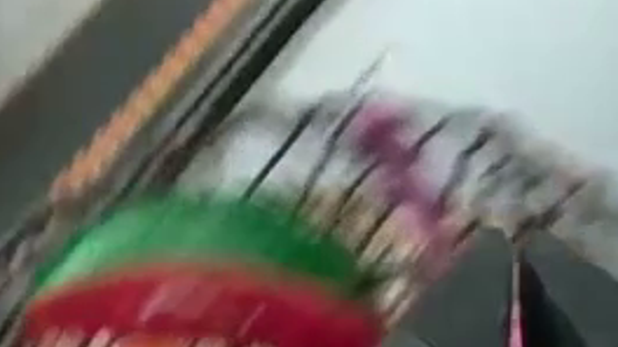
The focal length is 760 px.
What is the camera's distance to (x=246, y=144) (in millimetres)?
463

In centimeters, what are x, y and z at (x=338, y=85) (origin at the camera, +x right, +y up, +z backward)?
(1.9, 5.3, -45.9)

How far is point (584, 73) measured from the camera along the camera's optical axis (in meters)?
0.386

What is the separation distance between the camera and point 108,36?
216.3 cm

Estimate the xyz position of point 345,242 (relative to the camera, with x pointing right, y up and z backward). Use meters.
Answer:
(0.015, -0.027, -0.304)

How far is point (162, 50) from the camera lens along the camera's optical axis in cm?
201.7

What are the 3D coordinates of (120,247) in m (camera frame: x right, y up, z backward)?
(-0.066, -0.026, -0.293)

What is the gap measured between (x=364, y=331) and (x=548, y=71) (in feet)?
0.623

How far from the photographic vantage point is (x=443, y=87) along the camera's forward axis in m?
0.423

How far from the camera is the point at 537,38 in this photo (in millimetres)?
414

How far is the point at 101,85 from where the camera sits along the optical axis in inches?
80.35

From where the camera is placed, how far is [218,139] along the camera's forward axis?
47.6cm

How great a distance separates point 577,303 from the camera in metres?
0.077
